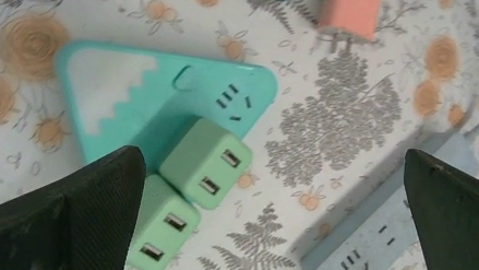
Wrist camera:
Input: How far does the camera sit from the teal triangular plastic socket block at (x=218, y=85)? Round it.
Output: Approx. 27 centimetres
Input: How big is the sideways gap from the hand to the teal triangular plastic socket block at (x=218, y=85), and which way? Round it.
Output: Left by 3 centimetres
